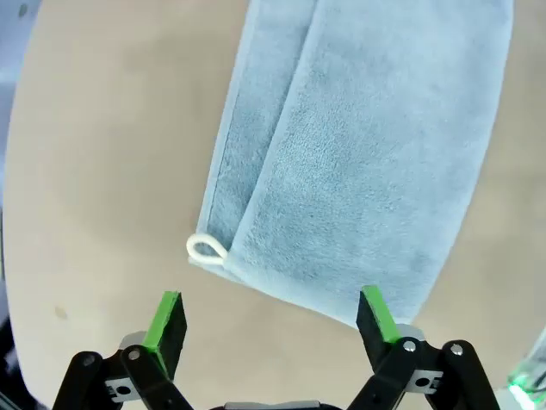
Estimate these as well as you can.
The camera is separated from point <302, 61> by 192 millimetres.
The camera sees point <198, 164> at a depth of 217 millimetres.
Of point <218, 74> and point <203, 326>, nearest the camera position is point <218, 74>.
